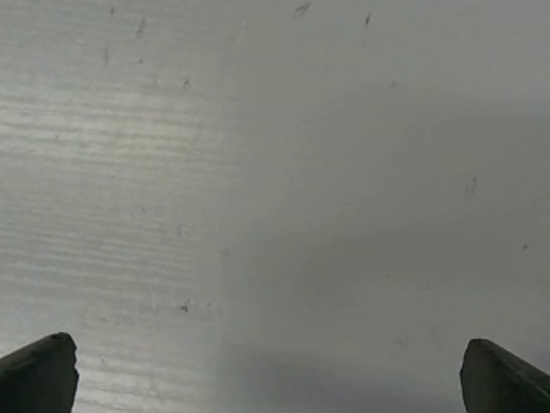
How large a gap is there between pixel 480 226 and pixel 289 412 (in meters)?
0.08

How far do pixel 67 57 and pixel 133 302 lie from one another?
80mm

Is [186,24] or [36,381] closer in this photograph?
[36,381]

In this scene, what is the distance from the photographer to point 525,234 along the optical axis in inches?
7.82

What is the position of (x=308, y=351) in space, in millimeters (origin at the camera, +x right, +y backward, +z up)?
(10, -207, -45)

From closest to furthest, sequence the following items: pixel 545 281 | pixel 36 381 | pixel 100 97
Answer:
pixel 36 381 → pixel 545 281 → pixel 100 97

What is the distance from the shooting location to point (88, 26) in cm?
21.9

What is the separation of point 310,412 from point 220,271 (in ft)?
0.17

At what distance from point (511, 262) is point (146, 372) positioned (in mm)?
118

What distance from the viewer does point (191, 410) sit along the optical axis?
0.693ft

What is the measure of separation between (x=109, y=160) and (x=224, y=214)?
1.60 inches

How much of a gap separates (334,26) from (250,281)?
0.267ft

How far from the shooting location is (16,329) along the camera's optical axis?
0.22 meters

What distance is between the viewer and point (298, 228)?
0.21 meters

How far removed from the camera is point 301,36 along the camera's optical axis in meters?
0.21

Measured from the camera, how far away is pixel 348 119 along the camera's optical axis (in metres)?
0.21

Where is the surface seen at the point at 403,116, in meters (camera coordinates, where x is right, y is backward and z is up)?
(0.038, -0.205, 0.027)

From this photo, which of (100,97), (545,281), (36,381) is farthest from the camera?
(100,97)

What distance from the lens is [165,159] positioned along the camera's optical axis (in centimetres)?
21.5

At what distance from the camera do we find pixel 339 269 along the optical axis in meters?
0.21

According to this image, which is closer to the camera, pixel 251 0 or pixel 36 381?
pixel 36 381

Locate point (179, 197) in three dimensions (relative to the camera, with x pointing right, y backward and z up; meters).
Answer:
(-0.030, -0.214, 0.003)
